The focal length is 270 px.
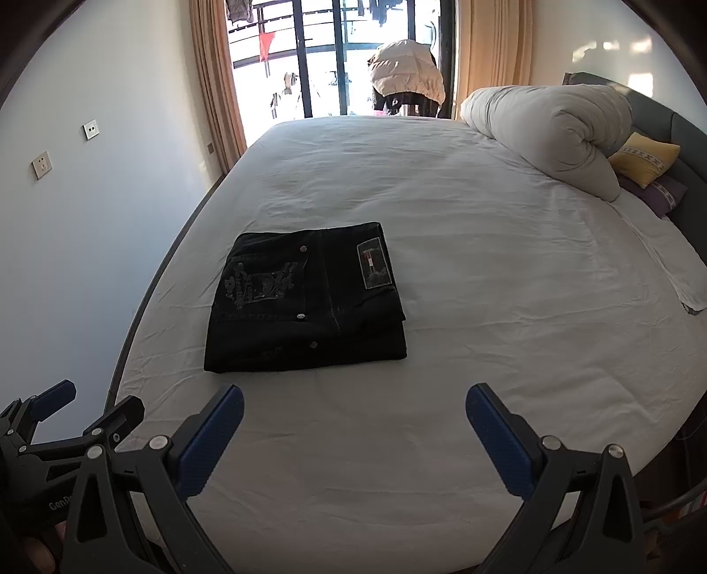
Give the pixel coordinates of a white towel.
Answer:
[675, 273]

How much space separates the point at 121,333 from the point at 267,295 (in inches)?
58.90

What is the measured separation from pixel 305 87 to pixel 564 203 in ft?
7.51

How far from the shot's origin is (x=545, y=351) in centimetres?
30.6

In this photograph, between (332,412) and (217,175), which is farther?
(217,175)

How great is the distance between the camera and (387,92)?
5.150 ft

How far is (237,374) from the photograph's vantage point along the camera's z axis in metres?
0.29

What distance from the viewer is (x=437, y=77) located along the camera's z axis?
1484 mm

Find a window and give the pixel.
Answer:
(335, 57)

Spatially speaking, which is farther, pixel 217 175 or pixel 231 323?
pixel 217 175

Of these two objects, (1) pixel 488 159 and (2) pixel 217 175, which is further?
(2) pixel 217 175

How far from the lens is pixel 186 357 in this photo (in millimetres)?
305

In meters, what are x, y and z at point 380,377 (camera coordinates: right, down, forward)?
(0.030, 0.079, 0.295)

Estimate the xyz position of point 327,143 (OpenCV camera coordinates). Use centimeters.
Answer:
(-9.4, -60.3, 88.6)

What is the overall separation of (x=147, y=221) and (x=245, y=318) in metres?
1.66

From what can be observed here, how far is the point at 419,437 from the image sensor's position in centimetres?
24.8

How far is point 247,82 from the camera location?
192.0cm

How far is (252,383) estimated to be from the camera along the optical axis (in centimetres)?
28.8

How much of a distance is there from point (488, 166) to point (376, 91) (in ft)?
4.91
